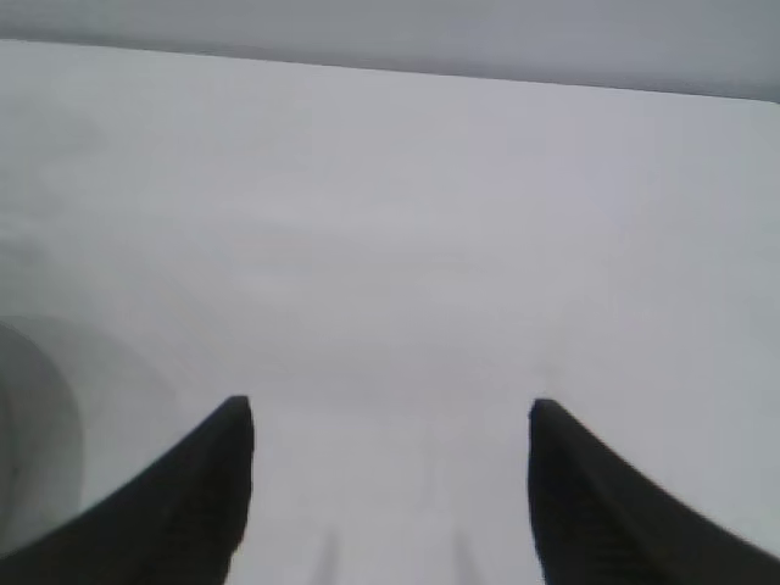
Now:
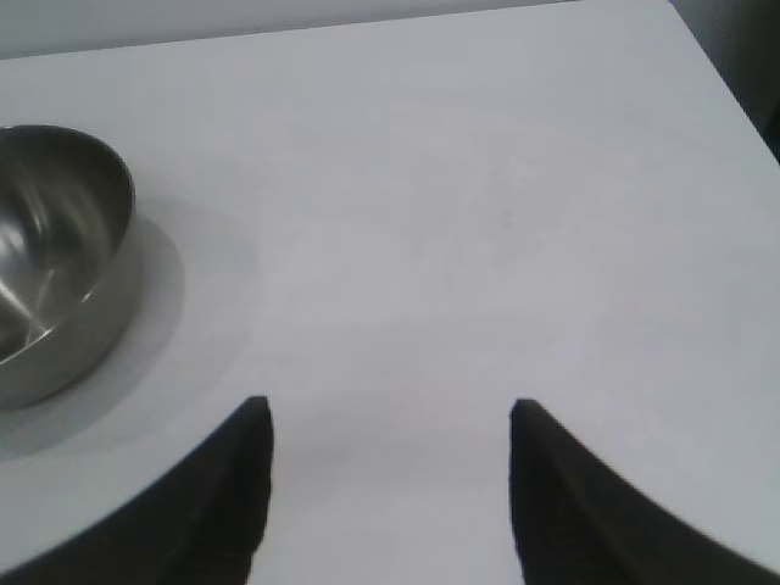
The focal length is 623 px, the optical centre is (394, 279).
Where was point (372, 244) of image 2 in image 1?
[338, 492]
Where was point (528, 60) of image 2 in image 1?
[584, 197]
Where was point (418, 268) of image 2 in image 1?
[397, 554]
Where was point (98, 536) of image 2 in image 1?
on the gripper
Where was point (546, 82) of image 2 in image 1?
[604, 240]
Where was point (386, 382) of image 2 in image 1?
out of view
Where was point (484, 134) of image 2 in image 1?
[513, 316]
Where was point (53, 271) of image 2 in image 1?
out of view
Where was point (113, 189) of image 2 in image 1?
out of view
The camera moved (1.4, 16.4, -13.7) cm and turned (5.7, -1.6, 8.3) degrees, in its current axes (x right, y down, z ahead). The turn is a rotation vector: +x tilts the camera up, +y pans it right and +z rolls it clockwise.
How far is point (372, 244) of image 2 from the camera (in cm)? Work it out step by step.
In image 1: (338, 492)
Lens distortion: small
Corrected for the turn = (338, 492) rotated by (-5.7, 1.6, -8.3) degrees = (391, 568)
Parallax in y = 568 - 244 = 324 px
Pixels from centre = 568 - 279 = 289 px
Depth = (focal length · move down - pixels from centre · move ahead) / parallax = (623 · 16.4 - 289 · (-13.7)) / 324 = (10217.2 - (-3959.3)) / 324 = 14176.5 / 324 = 43.8 cm
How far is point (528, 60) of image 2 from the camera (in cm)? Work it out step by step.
In image 1: (584, 197)
Lens distortion: small
Corrected for the turn = (584, 197) rotated by (-5.7, 1.6, -8.3) degrees = (592, 231)
Parallax in y = 231 - 60 = 171 px
Pixels from centre = 231 - 279 = -48 px
Depth = (focal length · move down - pixels from centre · move ahead) / parallax = (623 · 16.4 - (-48) · (-13.7)) / 171 = (10217.2 - 657.6) / 171 = 9559.6 / 171 = 55.9 cm
